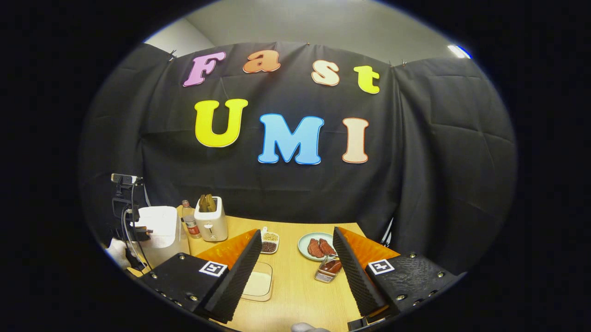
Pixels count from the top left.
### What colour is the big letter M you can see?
The letter M is blue.

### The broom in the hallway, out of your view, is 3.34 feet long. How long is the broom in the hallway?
3.34 feet

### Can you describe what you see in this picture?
Beyond my two gripper fingers is a table with a plate of food, small containers and a white appliance, in front of a dark curtain decorated with large colourful letters.

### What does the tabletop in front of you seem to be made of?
It seems to be made of light wood.

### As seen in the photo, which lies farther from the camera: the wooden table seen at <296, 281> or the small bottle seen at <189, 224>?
The small bottle.

